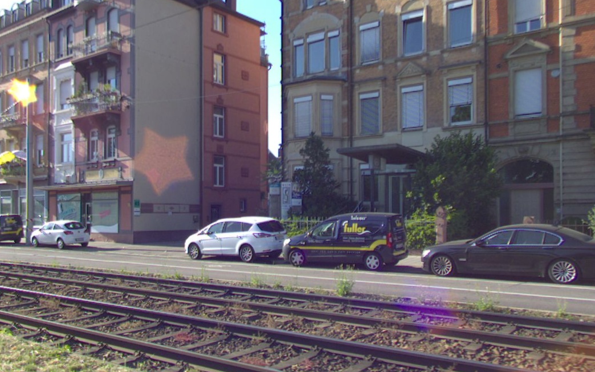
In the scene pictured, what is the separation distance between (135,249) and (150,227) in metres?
2.38

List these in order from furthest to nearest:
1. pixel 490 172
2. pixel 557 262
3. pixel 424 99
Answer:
pixel 424 99 > pixel 490 172 > pixel 557 262

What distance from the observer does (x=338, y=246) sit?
19.2 meters

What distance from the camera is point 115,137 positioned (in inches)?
1309

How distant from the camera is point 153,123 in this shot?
3363cm

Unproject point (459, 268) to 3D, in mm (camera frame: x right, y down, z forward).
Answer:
(4596, 2310, 17111)

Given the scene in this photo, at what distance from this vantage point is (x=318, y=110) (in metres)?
31.0

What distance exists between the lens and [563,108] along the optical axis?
25.5 m

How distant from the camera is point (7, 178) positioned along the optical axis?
127ft

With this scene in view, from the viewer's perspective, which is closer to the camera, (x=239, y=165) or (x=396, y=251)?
(x=396, y=251)

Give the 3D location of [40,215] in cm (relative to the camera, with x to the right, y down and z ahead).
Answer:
(-1798, 193, 3784)

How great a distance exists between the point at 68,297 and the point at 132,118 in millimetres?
23236

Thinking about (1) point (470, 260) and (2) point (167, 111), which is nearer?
(1) point (470, 260)

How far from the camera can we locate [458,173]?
2485 centimetres

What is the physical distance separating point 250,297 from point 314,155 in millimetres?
17434

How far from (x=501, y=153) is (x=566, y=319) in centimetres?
1918

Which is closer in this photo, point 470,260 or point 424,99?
point 470,260

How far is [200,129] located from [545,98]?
19.9 m

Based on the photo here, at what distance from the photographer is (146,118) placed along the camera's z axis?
109 ft

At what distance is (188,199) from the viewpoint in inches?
1416

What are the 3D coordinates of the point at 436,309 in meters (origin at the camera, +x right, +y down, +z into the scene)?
(2.28, 1.99, 9.77)

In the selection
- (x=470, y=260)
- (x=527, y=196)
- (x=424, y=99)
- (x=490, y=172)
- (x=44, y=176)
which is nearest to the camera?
(x=470, y=260)

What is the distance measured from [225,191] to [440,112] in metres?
15.7
